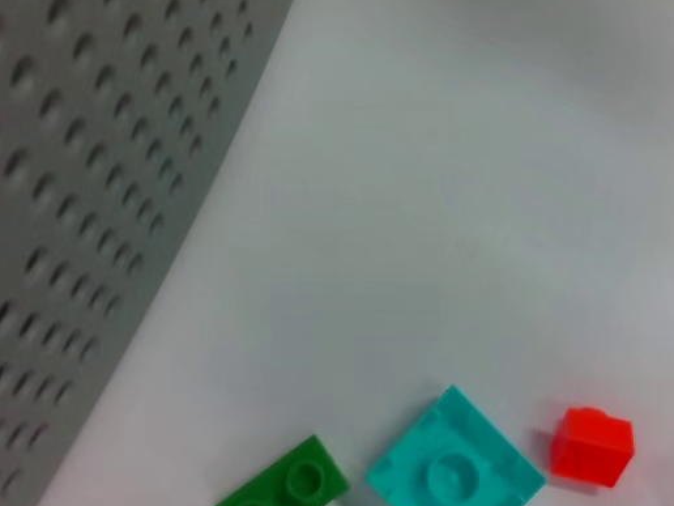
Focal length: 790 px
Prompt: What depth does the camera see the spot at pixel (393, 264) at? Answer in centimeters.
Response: approx. 21.3 cm

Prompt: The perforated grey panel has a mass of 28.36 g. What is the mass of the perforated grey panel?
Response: The perforated grey panel has a mass of 28.36 g.

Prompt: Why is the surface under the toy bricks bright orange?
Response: The surface isn't orange; it is a pale whitish grey.

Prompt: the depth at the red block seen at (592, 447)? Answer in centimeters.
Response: approx. 18.9 cm

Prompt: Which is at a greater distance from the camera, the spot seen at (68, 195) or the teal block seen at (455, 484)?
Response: the teal block

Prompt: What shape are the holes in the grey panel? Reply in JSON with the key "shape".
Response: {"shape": "round"}

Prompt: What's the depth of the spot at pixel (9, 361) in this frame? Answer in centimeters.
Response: approx. 14.2 cm

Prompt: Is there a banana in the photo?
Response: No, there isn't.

